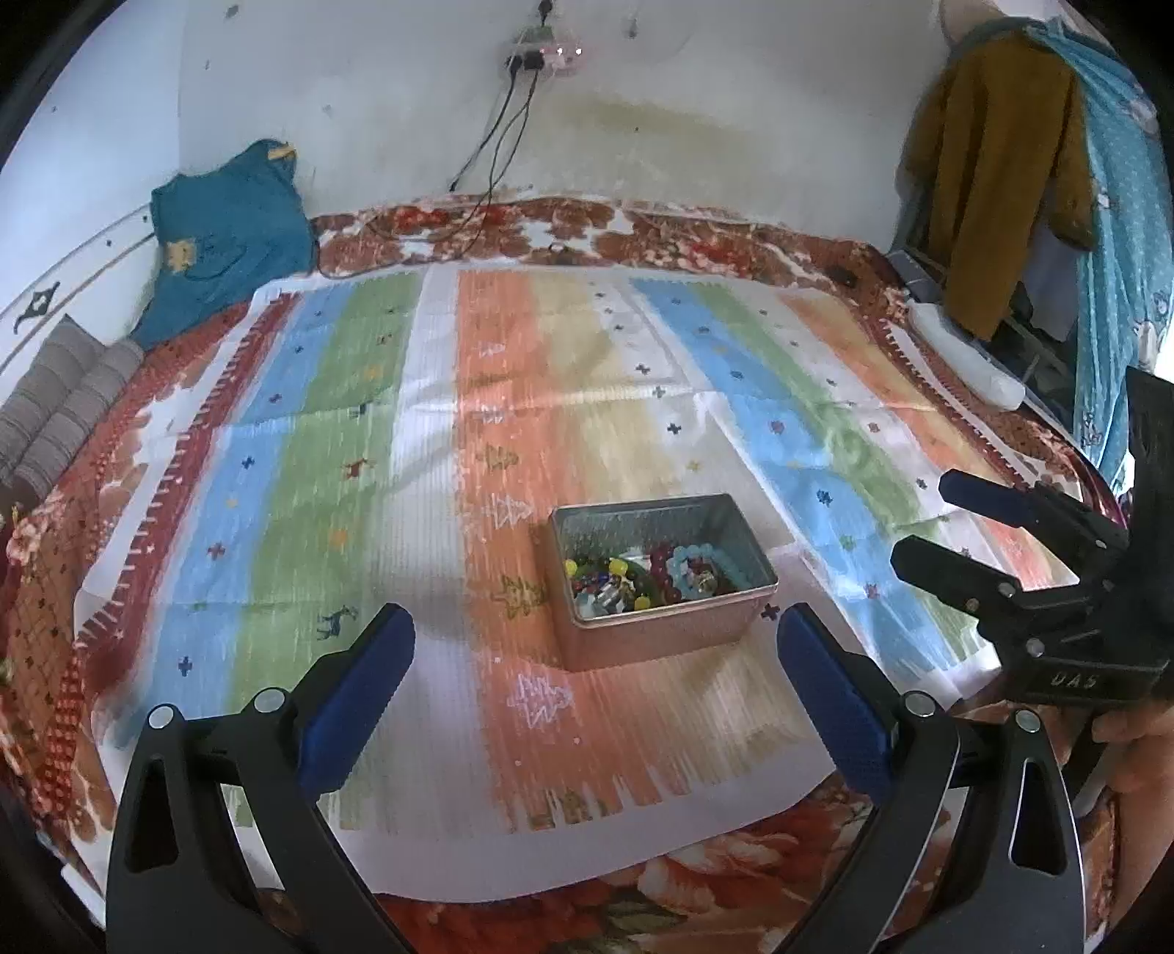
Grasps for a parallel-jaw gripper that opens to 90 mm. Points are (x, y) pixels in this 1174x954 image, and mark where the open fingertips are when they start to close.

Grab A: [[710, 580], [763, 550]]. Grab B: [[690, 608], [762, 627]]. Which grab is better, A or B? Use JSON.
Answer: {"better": "A", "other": "slips"}

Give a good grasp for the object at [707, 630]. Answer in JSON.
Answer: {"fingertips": [[672, 601], [744, 644]]}

